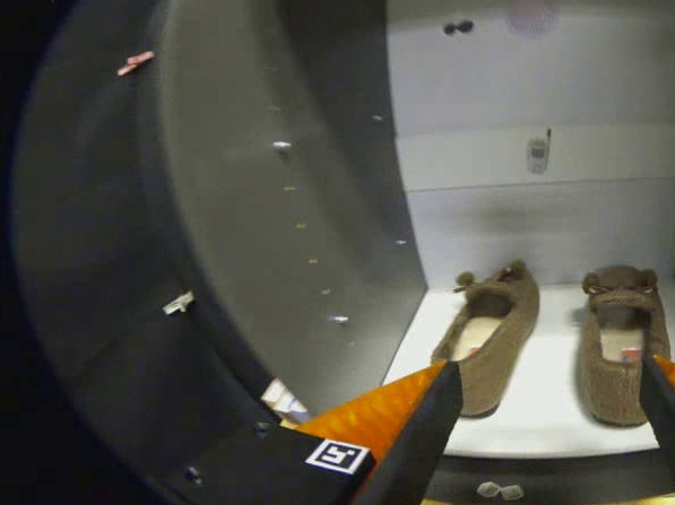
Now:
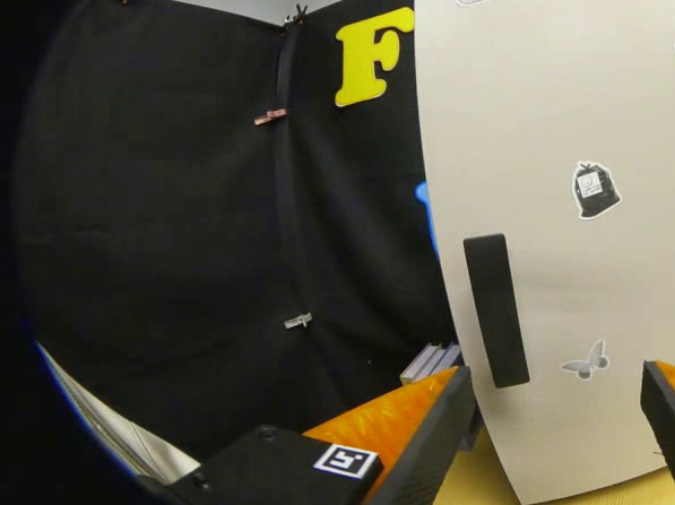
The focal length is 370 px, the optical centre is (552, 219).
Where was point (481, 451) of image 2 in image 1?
hidden
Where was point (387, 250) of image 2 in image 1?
hidden
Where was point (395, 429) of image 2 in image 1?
on the gripper
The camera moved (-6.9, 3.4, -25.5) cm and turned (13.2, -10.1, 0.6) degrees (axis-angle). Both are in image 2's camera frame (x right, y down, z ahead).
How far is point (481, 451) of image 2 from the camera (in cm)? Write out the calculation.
Same point in image 1: hidden, so can't triangulate
Depth ≈ 58.8 cm
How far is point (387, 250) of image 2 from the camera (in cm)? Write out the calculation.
Same point in image 1: hidden, so can't triangulate
Depth ≈ 87.9 cm
